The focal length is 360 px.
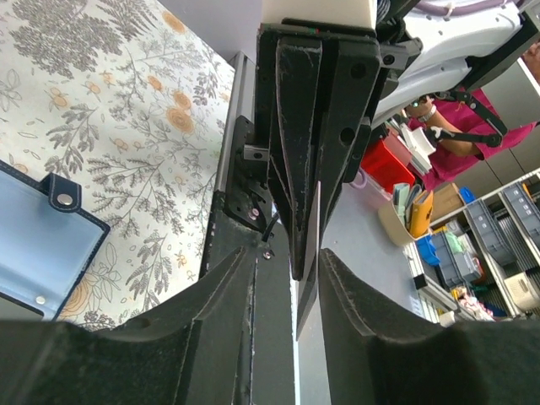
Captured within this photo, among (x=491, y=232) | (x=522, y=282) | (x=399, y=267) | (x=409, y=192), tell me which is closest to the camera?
(x=399, y=267)

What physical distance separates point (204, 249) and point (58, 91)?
20.1 centimetres

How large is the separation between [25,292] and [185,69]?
15.32 inches

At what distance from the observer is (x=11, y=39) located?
13.34 inches

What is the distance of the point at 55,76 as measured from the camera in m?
0.352

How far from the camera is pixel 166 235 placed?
0.350 m

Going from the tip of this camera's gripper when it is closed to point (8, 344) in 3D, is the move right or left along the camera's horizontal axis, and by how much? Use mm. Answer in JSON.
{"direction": "left", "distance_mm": 29}

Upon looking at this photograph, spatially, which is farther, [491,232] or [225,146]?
[491,232]

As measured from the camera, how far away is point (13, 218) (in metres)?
0.251

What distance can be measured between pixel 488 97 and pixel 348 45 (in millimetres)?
1047

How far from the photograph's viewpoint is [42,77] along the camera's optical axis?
34.1 centimetres

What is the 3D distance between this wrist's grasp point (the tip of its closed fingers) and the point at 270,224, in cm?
31.2

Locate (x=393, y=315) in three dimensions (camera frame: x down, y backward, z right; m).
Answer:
(0.024, -0.076, 0.027)

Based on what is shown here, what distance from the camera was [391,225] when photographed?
0.766 meters

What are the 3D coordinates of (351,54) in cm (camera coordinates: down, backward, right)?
(-7.0, -17.0, 3.9)

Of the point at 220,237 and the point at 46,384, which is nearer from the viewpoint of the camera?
the point at 46,384

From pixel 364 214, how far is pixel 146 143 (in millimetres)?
490

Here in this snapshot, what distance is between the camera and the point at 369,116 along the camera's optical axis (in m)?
0.223

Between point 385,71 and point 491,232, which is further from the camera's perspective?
point 491,232

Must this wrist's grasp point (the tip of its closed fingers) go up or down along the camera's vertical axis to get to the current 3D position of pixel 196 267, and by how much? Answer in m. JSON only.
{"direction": "down", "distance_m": 0.043}

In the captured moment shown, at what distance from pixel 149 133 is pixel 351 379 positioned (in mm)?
383

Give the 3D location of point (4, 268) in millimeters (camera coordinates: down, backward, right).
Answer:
(41, -232, -165)

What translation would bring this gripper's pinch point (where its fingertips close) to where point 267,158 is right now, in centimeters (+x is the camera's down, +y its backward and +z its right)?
(-5.0, -9.9, -0.7)

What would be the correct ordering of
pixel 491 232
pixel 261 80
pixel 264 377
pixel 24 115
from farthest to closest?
pixel 491 232 > pixel 264 377 > pixel 24 115 > pixel 261 80

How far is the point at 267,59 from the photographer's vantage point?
0.188 meters

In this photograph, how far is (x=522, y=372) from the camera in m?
0.029

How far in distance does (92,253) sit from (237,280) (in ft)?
0.685
